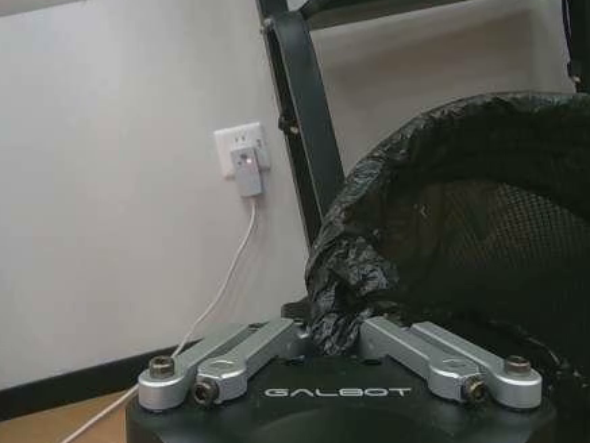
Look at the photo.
* **foreground pick, the point at (104,142) vs the point at (434,274):** the point at (434,274)
* **range to the trash bin located at (536,222):** 25.6 cm
* **the trash bin located at (536,222) to the point at (151,192) straight line:** 76.7 cm
* **line length the point at (230,12) to the point at (174,15):** 9.1 cm
* **camera-to-point at (174,15) distance:** 86.0 cm
* **the point at (586,332) → the point at (104,142) length:** 81.3 cm
